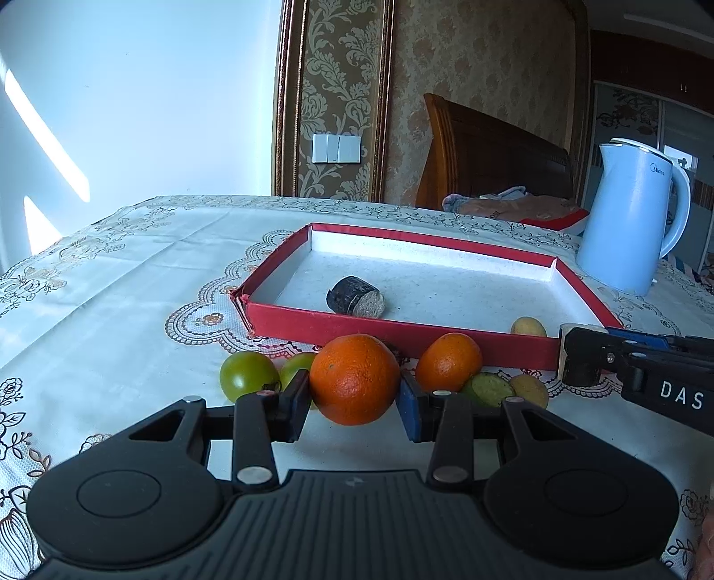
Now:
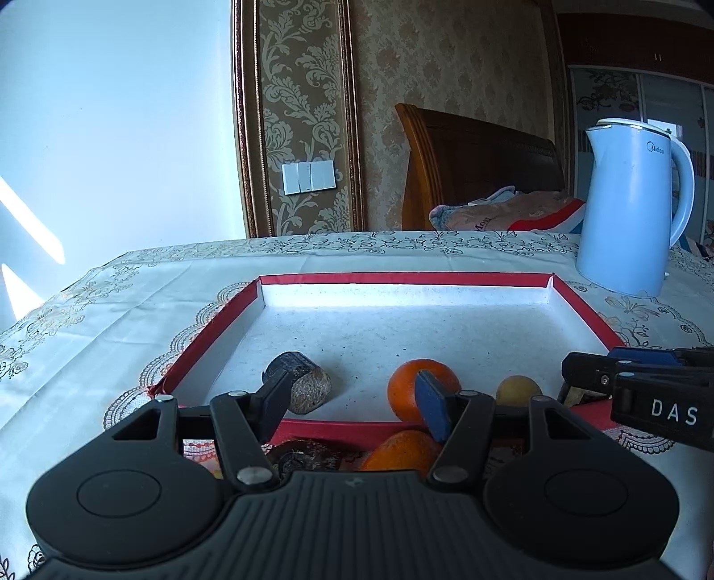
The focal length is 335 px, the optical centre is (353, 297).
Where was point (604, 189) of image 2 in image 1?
[608, 197]
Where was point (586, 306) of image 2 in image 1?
[584, 287]
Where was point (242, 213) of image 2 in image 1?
[270, 173]
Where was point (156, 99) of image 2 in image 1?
[202, 55]
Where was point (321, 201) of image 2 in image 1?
[344, 173]
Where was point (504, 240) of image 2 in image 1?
[514, 229]
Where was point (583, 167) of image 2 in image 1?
[593, 180]
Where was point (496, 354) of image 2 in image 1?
[508, 308]
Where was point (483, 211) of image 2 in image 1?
[494, 205]
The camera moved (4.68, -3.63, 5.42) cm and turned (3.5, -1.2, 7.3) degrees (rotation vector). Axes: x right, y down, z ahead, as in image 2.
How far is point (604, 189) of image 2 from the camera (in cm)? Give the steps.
In image 1: (608, 197)
Lens distortion: too large to triangulate
Estimated depth ≈ 33.2 cm
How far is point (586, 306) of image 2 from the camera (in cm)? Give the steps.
In image 1: (584, 287)
Lens distortion: too large to triangulate
Estimated depth ≈ 24.3 cm
